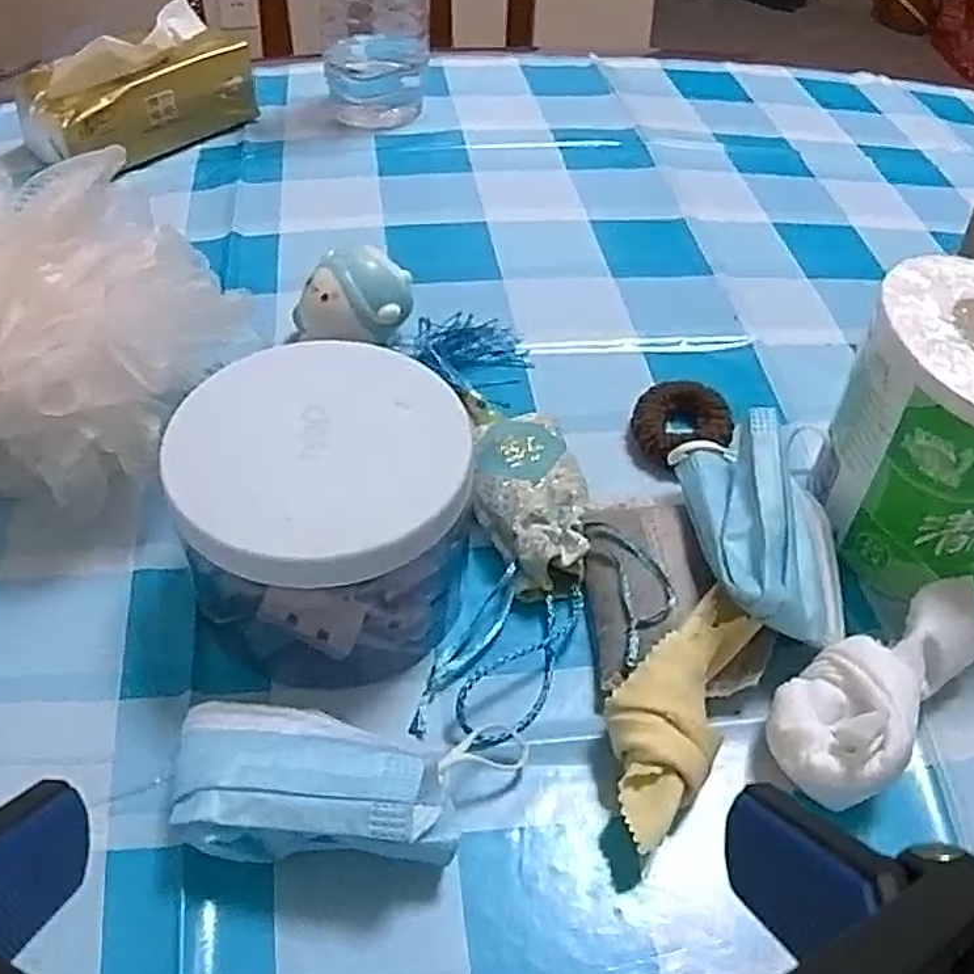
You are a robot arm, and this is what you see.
Question: Where should a robot be, left or right of the white-lidded jar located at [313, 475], to push it away from the side edge of the picture it's nearest?
[A] left [B] right
Answer: [A]

Question: Would turning the camera left swing it toward or away from the white-lidded jar?
[A] toward [B] away from
Answer: [A]

